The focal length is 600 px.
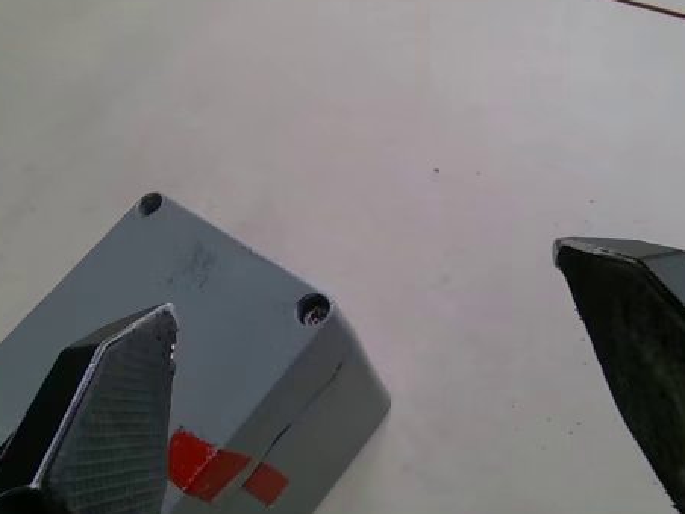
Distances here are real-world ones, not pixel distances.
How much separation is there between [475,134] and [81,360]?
164 millimetres

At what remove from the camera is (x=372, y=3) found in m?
0.266

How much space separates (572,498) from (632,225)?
8.1 cm

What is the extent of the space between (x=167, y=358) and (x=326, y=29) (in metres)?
0.198

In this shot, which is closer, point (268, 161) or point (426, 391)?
point (426, 391)

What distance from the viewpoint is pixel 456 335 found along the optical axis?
169 millimetres

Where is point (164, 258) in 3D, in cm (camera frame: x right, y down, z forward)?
(-4.2, 0.1, 14.0)

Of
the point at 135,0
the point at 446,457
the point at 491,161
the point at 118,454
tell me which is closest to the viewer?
the point at 118,454

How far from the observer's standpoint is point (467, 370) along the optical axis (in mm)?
163

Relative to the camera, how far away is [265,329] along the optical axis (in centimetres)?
12.2

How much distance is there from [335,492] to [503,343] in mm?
61

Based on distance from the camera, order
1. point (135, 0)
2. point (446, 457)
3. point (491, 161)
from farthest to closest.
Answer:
point (135, 0), point (491, 161), point (446, 457)

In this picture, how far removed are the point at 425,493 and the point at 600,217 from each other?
95mm

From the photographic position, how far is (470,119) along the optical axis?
0.698ft

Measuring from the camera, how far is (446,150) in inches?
8.15

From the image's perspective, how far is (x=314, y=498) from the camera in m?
0.157

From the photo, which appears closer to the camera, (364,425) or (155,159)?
(364,425)

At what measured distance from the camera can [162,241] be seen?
0.143 meters

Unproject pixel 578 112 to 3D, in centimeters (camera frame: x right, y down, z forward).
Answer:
(8.0, -4.8, 20.4)

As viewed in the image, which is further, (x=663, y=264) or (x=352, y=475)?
(x=352, y=475)

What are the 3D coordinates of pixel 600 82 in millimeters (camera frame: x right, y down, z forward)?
(90, -60, 210)

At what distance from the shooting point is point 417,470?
0.154m

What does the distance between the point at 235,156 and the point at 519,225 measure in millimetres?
109
